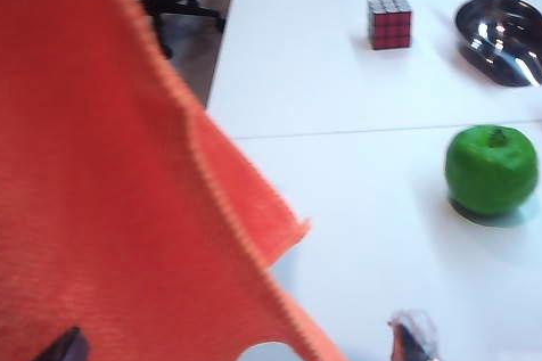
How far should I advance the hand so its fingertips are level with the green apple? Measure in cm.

29.6cm

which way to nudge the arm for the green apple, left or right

right

